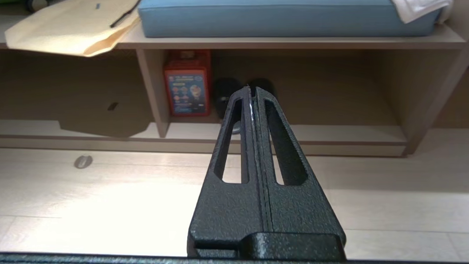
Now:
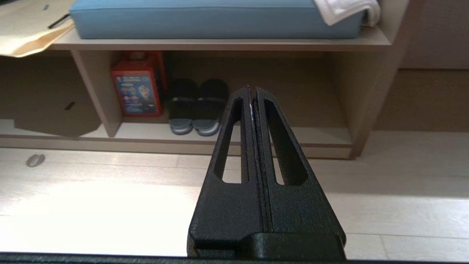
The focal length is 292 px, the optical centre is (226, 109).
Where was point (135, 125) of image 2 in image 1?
[185, 125]
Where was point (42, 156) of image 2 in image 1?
[89, 158]
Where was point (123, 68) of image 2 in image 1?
[175, 67]
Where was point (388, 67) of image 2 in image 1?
[458, 65]
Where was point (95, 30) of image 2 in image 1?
[163, 29]
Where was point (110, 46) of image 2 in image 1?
[177, 45]
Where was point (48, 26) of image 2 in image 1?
[110, 25]
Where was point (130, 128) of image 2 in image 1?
[179, 128]
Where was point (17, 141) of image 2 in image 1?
[64, 142]
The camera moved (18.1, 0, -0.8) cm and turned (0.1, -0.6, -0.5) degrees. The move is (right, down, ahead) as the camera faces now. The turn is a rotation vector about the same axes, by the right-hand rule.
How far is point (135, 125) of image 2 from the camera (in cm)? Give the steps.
Same point in image 1: (185, 125)
Lens distortion: small
With the camera's turn undone = (185, 125) rotated by (-0.1, 0.6, 0.5) degrees = (188, 125)
Disparity in x = 188 - 135 = 53 px
Pixels from centre = 188 - 226 = -38 px
Depth = (focal length * move right - pixels from centre * move ahead) / disparity = (292 * 18.1 - (-38) * (-0.8)) / 53 = (5285.2 - 30.4) / 53 = 5254.8 / 53 = 99.1 cm
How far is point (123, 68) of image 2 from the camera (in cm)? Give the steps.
Same point in image 1: (175, 67)
Lens distortion: small
With the camera's turn undone = (175, 67) rotated by (-0.1, 0.6, 0.5) degrees = (179, 67)
Disparity in x = 179 - 123 = 56 px
Pixels from centre = 179 - 226 = -47 px
Depth = (focal length * move right - pixels from centre * move ahead) / disparity = (292 * 18.1 - (-47) * (-0.8)) / 56 = (5285.2 - 37.6) / 56 = 5247.6 / 56 = 93.7 cm
